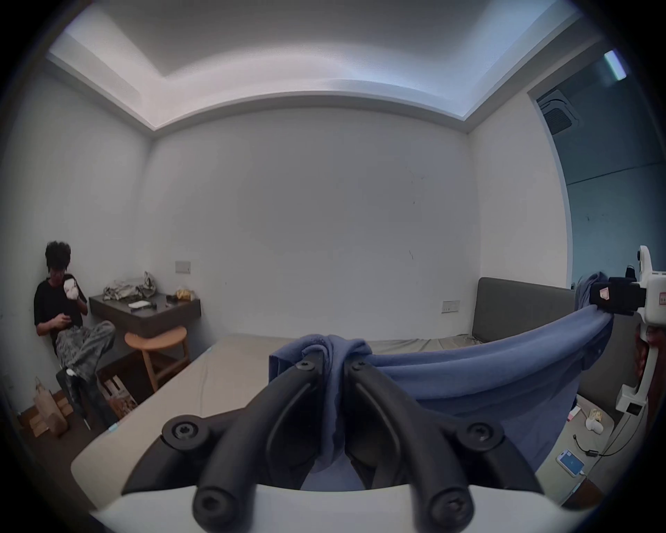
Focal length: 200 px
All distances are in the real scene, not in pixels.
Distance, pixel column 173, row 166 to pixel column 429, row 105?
About 2.36 m
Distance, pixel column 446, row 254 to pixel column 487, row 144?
About 1.07 m
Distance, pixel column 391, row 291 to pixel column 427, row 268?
About 0.33 m
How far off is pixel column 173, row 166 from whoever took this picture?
About 1.28 m
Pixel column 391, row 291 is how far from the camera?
About 1.37 m
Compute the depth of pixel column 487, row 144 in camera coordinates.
About 1.12 m
